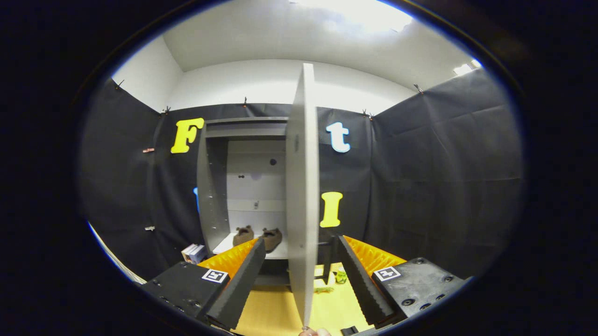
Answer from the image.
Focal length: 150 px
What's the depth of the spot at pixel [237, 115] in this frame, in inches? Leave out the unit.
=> 37.4
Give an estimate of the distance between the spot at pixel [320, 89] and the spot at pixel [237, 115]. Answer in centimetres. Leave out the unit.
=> 77.9
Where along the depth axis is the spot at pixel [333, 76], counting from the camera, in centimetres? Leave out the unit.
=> 123.5
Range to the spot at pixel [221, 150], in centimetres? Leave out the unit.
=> 70.7
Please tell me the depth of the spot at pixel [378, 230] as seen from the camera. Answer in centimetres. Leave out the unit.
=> 104.8
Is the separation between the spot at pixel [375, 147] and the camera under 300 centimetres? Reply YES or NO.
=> YES
